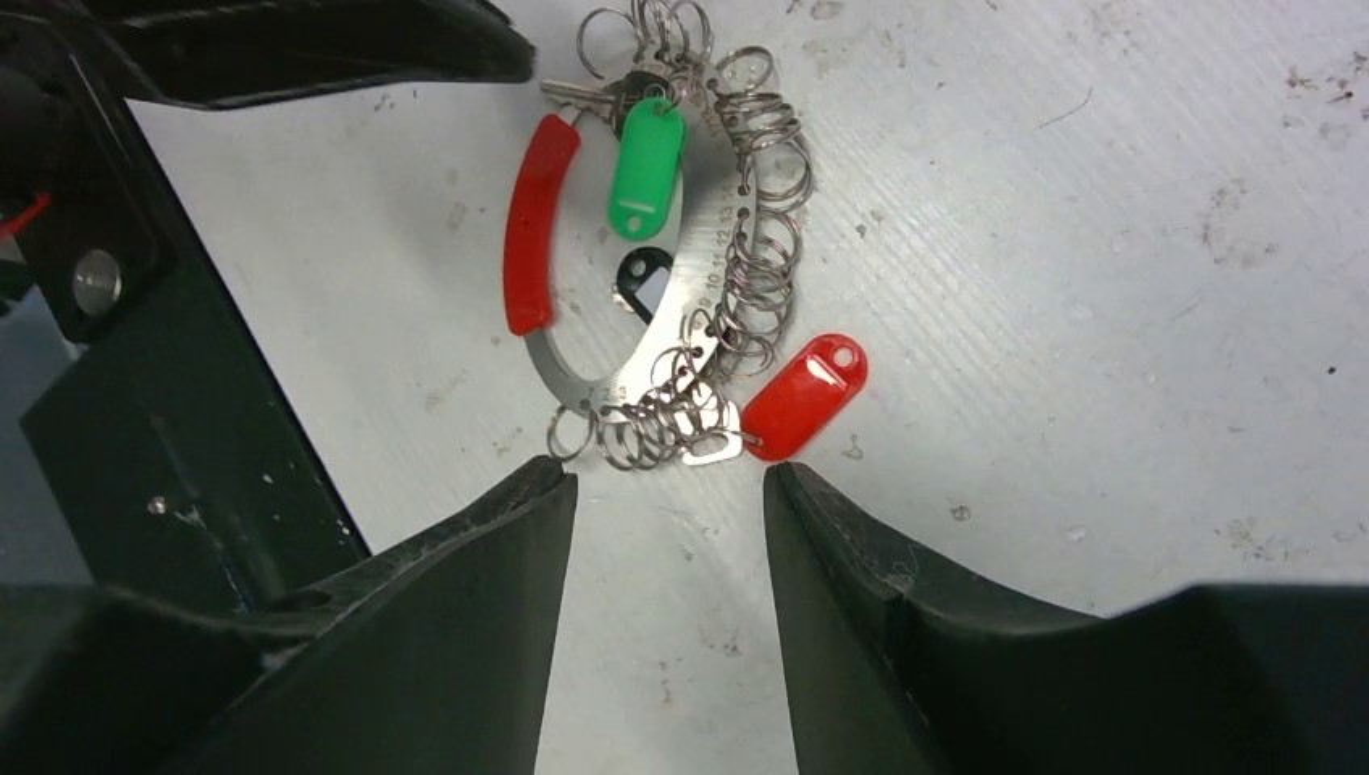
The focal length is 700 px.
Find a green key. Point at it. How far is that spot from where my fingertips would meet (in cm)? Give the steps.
Where the fingertips would meet: pixel (665, 472), depth: about 14.9 cm
Green key: pixel (653, 128), depth: about 24.3 cm
Ahead = object depth - fingertip depth = 24.3 - 14.9 = 9.4 cm
Right of the fingertips: about -0.6 cm
Down from the fingertips: about -10.8 cm
Total distance = sqrt(ahead^2 + right^2 + down^2) = sqrt(9.4^2 + (-0.6)^2 + (-10.8)^2) = 14.3 cm
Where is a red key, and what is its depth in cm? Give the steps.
Location: (819, 380)
Edges: (750, 450), (856, 344)
Size in pixels = sqrt((856 - 750)^2 + (450 - 344)^2) = 150 px
Real size: about 4.9 cm
Depth = focal length * real size / size in pixels = 700 * 4.9 / 150 = 22.9 cm
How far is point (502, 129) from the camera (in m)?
0.268
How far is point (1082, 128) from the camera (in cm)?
20.9
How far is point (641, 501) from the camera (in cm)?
24.7
